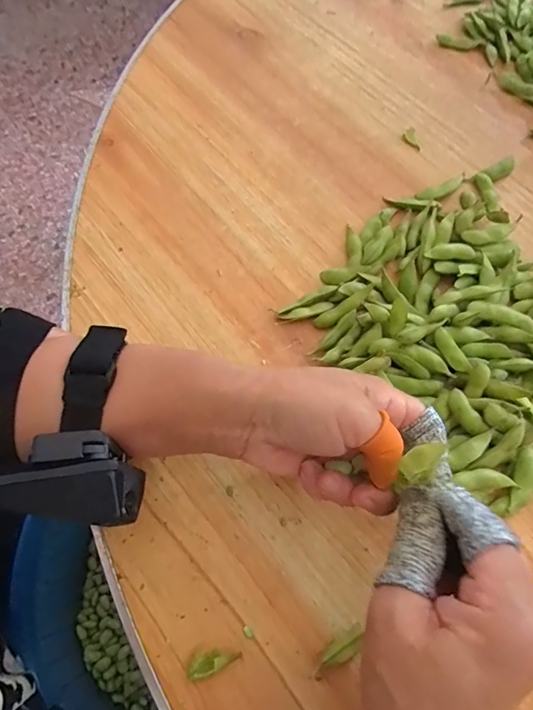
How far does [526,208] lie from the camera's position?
37.9cm

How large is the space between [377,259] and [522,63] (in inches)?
11.00

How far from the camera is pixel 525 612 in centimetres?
16.7

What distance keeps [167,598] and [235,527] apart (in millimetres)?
53

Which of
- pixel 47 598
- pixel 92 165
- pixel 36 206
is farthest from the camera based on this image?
pixel 36 206

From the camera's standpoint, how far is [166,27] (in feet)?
1.494

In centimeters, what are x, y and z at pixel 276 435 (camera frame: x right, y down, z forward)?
(0.5, 3.9, 22.0)

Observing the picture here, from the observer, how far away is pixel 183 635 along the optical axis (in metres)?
0.253

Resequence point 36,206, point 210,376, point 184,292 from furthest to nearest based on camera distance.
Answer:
point 36,206, point 184,292, point 210,376

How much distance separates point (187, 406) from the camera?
0.755 ft

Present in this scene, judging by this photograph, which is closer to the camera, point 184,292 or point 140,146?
point 184,292

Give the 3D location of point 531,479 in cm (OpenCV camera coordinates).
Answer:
(16.0, 7.5, 27.8)

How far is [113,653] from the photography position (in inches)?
17.59

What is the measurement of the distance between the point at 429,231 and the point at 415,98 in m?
0.172

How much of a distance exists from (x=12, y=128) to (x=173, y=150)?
1.436 meters

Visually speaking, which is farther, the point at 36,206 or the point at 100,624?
the point at 36,206

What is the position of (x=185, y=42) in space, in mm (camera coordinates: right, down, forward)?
(-80, -308, 454)

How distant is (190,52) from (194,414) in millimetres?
392

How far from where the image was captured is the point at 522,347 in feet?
1.033

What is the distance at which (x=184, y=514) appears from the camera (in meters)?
0.278

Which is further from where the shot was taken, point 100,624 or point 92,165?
point 100,624

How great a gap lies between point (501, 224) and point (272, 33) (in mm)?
304

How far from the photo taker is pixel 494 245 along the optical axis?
1.131 feet
